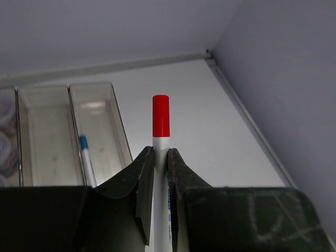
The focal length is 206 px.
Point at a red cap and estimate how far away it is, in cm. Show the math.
Position in the image: (161, 117)
Opposite edges: (161, 94), (161, 137)
Size in the image = 137 - 94 = 43 px
Physical size ≈ 3.1 cm
Depth = focal length × physical size / size in the image = 206 × 3.1 / 43 = 14.9 cm
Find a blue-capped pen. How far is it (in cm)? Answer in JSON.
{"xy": [85, 157], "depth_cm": 36.3}
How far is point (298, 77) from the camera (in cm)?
46.0
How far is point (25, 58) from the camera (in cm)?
39.8
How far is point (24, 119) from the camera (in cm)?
35.3
